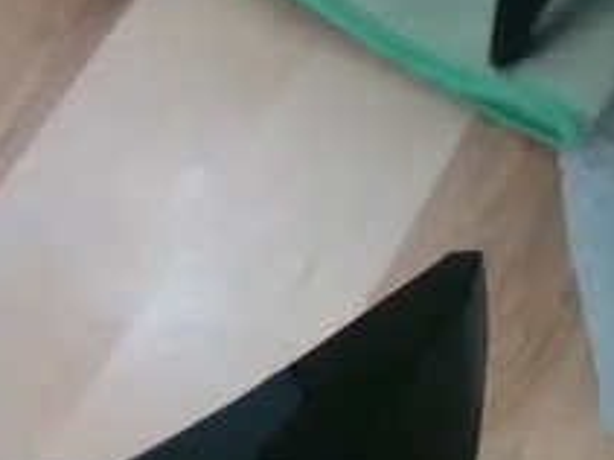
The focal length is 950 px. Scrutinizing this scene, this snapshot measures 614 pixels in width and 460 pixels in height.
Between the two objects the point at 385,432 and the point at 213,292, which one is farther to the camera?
the point at 213,292

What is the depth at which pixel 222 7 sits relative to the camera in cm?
24.4

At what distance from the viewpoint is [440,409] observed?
0.08 metres

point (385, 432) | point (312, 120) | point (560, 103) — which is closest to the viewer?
point (385, 432)

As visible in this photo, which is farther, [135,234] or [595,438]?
[135,234]

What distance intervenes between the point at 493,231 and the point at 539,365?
3.3 cm

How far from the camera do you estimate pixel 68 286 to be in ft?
0.77

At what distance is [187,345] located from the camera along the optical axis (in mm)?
229

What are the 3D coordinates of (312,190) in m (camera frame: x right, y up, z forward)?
(0.002, 0.009, 0.232)

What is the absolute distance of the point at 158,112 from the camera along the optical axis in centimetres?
24.1

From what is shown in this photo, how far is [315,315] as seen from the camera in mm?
226

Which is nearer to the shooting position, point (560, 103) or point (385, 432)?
point (385, 432)

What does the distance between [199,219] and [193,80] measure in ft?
0.11

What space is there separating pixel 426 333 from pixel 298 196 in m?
0.15

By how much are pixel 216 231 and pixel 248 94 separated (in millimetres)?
34

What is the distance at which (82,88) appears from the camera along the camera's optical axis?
245 mm

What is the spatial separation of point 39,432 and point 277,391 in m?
0.17

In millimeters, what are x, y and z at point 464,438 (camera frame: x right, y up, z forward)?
(15, -20, 93)

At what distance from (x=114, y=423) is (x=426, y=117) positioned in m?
0.10

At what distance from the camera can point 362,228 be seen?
0.23 metres

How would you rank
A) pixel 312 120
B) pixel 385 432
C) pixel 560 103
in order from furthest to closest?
pixel 312 120 > pixel 560 103 > pixel 385 432

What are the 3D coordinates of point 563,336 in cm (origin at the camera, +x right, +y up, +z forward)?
(5.9, -2.5, 21.6)

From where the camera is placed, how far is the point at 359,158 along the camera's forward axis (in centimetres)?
23.1
